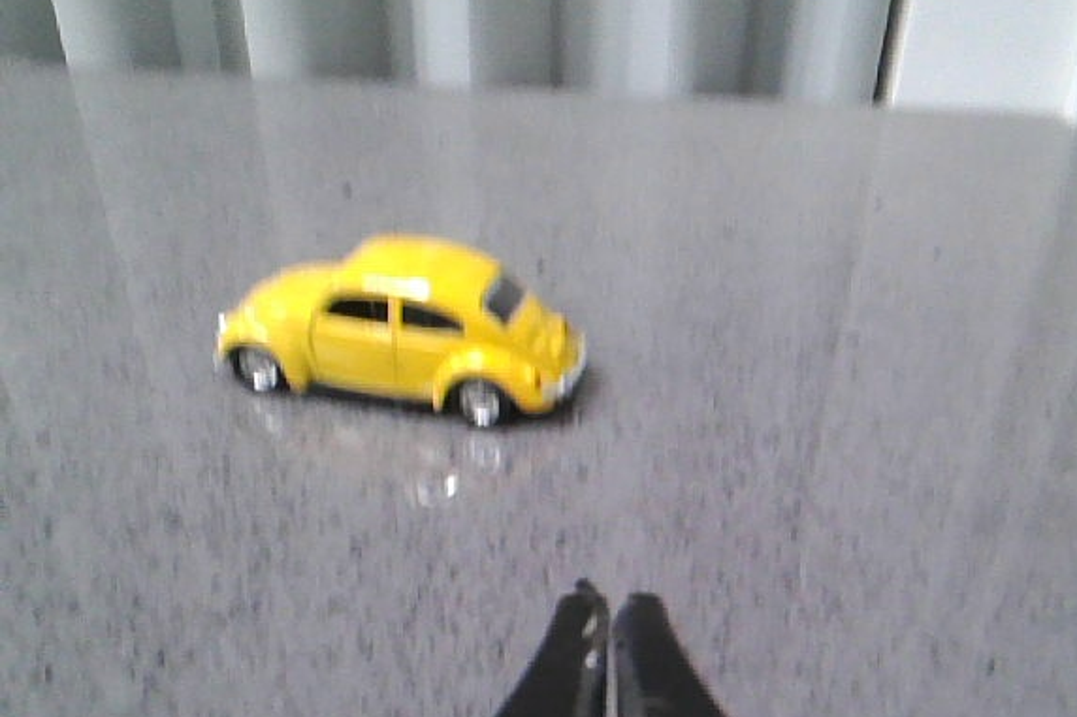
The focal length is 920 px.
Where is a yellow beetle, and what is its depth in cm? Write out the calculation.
Pixel: (411, 318)
Edges: (245, 298), (585, 353)
Size in pixels = sqrt((585 - 245)^2 + (353 - 298)^2) = 344 px
Physical size: about 10.5 cm
Distance from the camera = focal length * physical size / size in pixels = 920 * 10.5 / 344 = 28.1 cm
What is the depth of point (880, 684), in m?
0.19
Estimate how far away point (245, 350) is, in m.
0.28
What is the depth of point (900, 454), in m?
0.27
